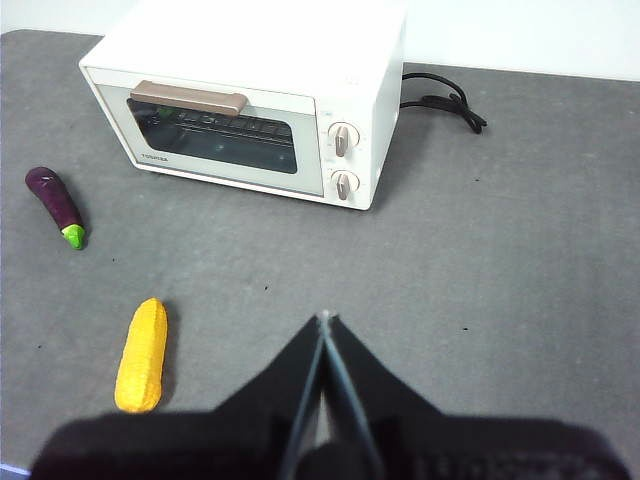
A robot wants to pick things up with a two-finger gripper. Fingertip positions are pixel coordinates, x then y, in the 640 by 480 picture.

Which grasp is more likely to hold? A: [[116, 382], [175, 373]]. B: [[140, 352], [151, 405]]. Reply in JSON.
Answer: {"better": "A", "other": "too_narrow"}

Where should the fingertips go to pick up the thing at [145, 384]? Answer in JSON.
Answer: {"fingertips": [[112, 378], [182, 338]]}

